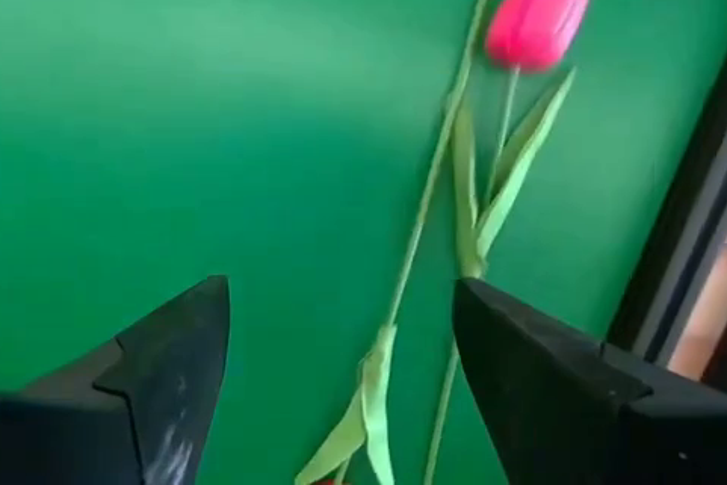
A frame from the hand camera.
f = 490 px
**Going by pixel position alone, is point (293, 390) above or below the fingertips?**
below

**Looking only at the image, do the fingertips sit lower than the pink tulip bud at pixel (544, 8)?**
yes

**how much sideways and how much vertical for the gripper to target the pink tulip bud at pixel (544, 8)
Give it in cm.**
right by 8.9 centimeters, up by 6.6 centimeters

